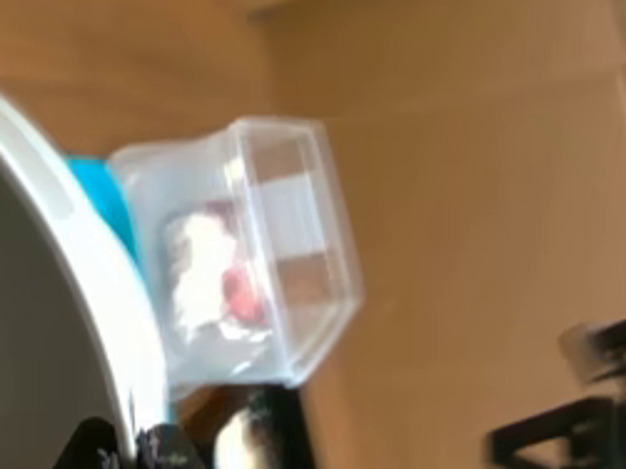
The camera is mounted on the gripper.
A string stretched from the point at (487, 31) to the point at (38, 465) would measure 110.4 cm.
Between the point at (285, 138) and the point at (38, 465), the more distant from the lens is the point at (285, 138).
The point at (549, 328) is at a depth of 119.1 cm.
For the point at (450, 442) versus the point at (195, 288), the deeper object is the point at (450, 442).
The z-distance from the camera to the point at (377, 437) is 125.6 cm.
